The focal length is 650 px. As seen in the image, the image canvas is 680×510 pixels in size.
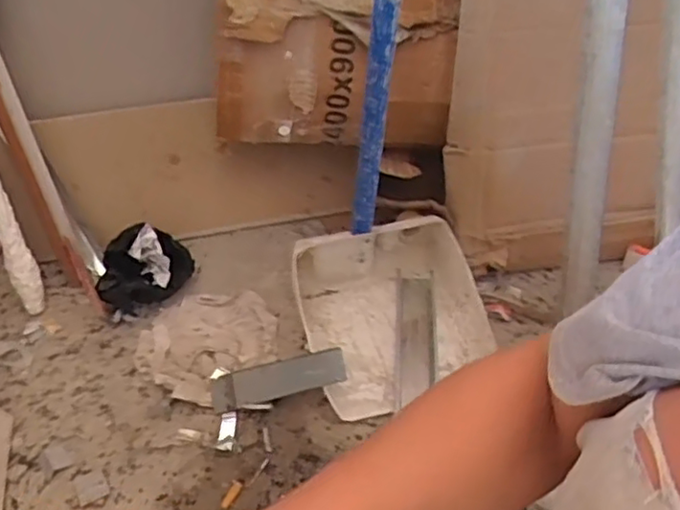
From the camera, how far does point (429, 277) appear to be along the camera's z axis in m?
0.893

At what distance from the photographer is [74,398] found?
766 millimetres

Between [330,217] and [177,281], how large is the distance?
0.842 feet

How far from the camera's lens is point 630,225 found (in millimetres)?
884

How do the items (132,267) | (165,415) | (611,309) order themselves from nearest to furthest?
(611,309), (165,415), (132,267)

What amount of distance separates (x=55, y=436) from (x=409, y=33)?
2.025 feet

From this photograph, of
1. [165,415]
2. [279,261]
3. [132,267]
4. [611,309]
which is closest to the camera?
[611,309]

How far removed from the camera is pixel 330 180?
97.5 cm

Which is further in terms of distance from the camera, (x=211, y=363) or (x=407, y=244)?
(x=407, y=244)

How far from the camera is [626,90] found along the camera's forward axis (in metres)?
0.783

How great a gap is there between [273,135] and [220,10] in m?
0.172

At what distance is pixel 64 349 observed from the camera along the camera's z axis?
2.685 feet

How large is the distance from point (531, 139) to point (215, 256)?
1.481 feet

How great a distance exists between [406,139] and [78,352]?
1.642 feet

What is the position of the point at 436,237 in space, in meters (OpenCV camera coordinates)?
(0.132, -0.024, 0.895)

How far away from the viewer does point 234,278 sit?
0.903m

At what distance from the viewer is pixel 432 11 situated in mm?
802

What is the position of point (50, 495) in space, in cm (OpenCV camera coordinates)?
(-29.7, 24.6, 67.0)

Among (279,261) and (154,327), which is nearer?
(154,327)

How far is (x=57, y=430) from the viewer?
733 millimetres

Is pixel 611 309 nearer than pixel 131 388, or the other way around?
pixel 611 309

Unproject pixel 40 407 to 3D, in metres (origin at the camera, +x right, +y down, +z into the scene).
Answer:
(-0.347, 0.177, 0.757)

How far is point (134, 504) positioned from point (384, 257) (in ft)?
1.431
